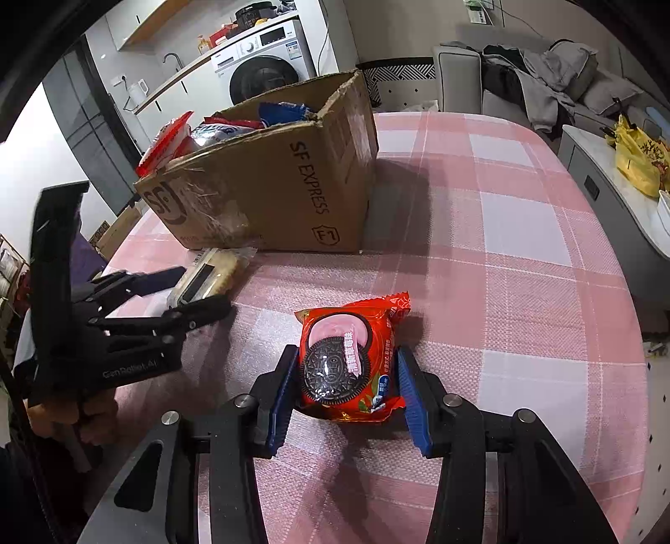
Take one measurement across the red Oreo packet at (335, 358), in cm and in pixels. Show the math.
Actual size ~ 3.9 cm
Edge pixels: (300, 360), (392, 357)
Size in pixels = sqrt((392 - 300)**2 + (360 - 357)**2) = 92 px
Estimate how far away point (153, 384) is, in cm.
16.9
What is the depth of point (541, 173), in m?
0.23
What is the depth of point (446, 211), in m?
0.21
